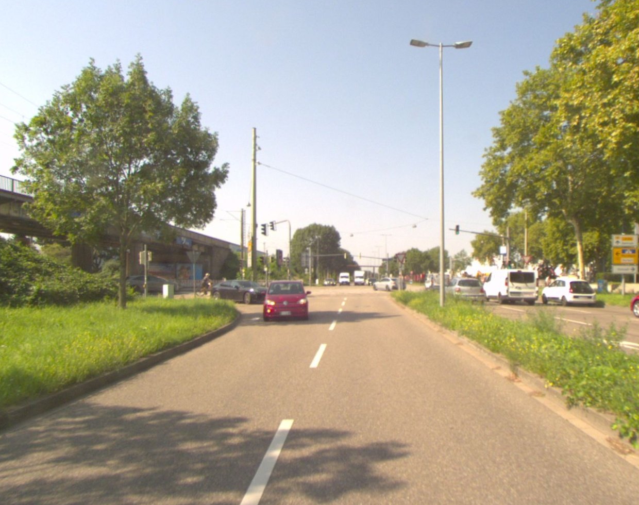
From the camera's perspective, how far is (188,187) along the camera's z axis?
680 inches

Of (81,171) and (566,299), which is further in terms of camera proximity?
(566,299)

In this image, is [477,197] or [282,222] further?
[282,222]

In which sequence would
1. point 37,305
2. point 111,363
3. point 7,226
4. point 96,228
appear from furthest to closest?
point 7,226 → point 96,228 → point 37,305 → point 111,363

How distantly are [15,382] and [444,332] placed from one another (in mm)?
9149

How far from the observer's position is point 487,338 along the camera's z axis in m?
8.41

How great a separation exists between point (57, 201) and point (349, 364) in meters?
12.6

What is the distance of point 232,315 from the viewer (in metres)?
17.5

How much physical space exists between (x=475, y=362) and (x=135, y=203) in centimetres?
1421

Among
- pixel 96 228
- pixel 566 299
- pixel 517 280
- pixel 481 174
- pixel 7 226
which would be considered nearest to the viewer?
pixel 96 228

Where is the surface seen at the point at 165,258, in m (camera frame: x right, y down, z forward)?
(-20.88, 1.03, 67.04)

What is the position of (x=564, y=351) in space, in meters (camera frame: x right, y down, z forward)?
(3.80, 1.52, 6.85)

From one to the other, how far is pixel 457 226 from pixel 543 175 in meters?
12.2

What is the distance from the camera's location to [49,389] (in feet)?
20.4

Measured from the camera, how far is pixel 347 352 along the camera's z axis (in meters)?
10.1

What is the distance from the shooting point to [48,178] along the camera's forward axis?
1459 centimetres

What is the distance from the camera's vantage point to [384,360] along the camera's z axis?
894cm

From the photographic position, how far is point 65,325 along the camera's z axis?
1274 centimetres

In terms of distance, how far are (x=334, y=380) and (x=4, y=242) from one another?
58.0ft

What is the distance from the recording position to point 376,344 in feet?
36.0

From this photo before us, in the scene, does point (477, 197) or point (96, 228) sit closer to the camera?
point (96, 228)

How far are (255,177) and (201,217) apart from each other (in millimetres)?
21420

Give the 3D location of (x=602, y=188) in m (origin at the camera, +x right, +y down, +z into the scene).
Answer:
(18.86, -4.20, 29.83)
